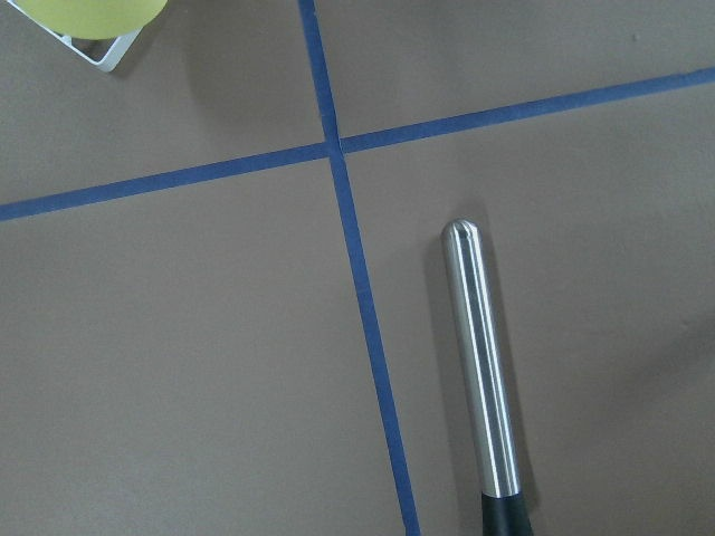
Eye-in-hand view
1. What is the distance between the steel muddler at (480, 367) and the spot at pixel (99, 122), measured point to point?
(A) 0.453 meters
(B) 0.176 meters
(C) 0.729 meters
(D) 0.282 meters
D
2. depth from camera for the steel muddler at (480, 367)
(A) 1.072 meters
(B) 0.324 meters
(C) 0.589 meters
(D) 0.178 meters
B
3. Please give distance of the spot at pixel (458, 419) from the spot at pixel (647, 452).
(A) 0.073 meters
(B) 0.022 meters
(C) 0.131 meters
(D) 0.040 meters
C
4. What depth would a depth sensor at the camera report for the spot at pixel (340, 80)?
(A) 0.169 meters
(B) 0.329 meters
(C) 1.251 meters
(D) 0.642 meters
B
